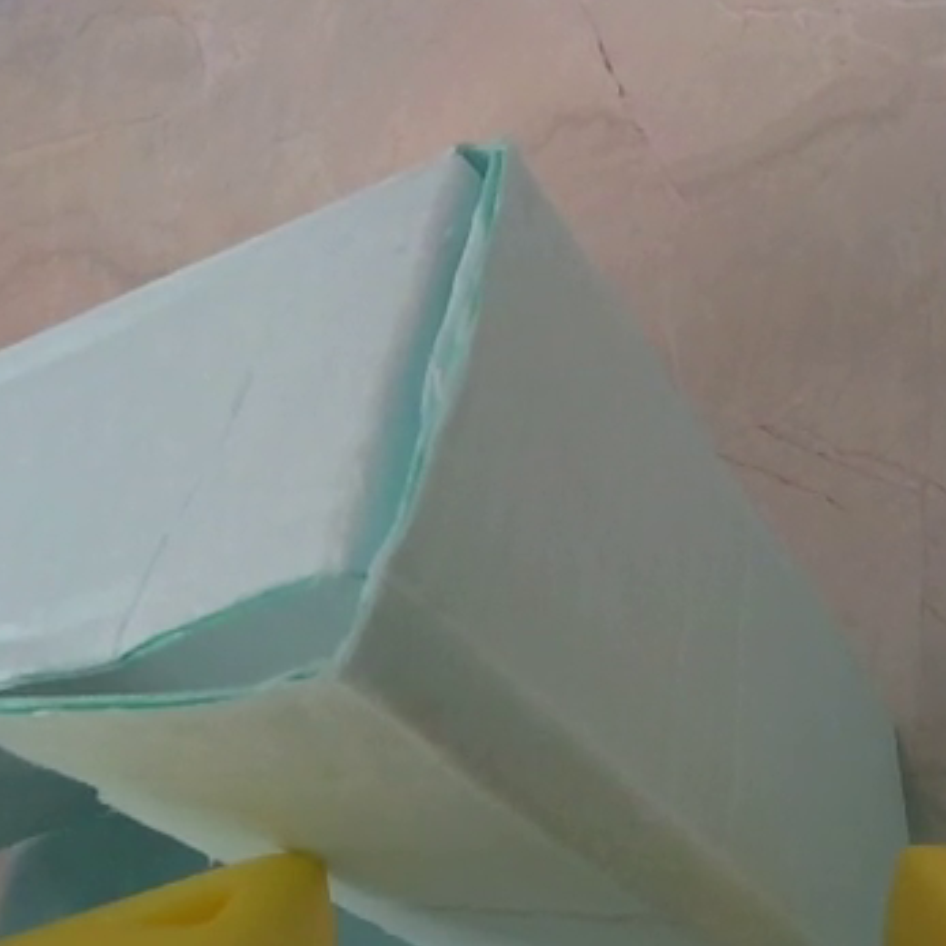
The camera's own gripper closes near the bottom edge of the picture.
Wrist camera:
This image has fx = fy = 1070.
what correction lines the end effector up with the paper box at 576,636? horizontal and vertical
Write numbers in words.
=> zero centimetres to the left, then three centimetres up
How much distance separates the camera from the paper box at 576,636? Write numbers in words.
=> eight centimetres
